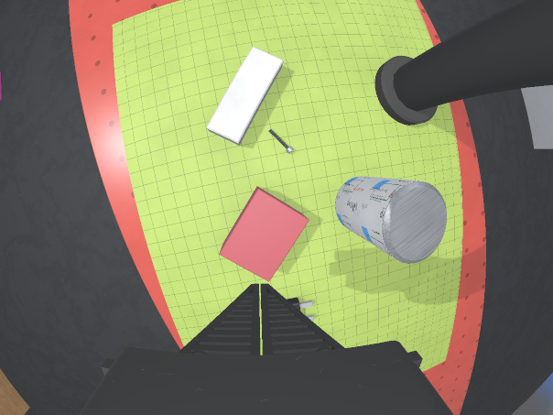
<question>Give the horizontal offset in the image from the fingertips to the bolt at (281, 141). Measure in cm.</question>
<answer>2.5 cm to the right</answer>
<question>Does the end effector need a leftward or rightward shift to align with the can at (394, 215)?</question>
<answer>right</answer>
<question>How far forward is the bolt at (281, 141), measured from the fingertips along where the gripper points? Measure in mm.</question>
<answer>~150 mm</answer>
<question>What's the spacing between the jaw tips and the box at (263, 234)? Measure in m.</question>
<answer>~0.113 m</answer>
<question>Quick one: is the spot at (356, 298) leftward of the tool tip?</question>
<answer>no</answer>
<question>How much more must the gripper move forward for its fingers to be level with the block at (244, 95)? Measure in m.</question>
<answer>~0.128 m</answer>
